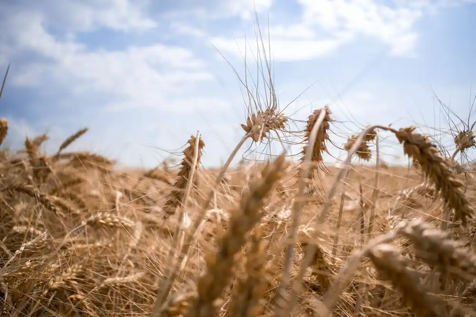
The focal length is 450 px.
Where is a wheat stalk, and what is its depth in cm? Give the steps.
Location: (233, 240)
Opposite edges: (193, 316), (281, 154)
Size in the image = √((281 - 193)² + (316 - 154)²) = 184 px
Real size ≈ 11.1 cm
Depth = focal length · real size / size in the image = 450 · 11.1 / 184 = 27.1 cm
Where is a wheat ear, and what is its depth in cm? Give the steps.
Location: (70, 140)
Opposite edges: (53, 156), (86, 127)
Size in the image = √((86 - 53)² + (156 - 127)²) = 44 px
Real size ≈ 8.4 cm
Depth = focal length · real size / size in the image = 450 · 8.4 / 44 = 85.9 cm
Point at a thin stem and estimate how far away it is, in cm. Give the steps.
Location: (184, 201)
Opposite edges: (166, 275), (199, 130)
Size in the image = √((199 - 166)² + (275 - 130)²) = 149 px
Real size ≈ 12.1 cm
Depth = focal length · real size / size in the image = 450 · 12.1 / 149 = 36.5 cm
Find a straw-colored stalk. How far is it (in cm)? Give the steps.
Location: (203, 209)
Opposite edges: (152, 316), (271, 108)
Size in the image = √((271 - 152)² + (316 - 108)²) = 240 px
Real size ≈ 17.5 cm
Depth = focal length · real size / size in the image = 450 · 17.5 / 240 = 32.8 cm
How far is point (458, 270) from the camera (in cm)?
30.4
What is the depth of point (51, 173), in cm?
79.3
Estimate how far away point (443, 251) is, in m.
0.301
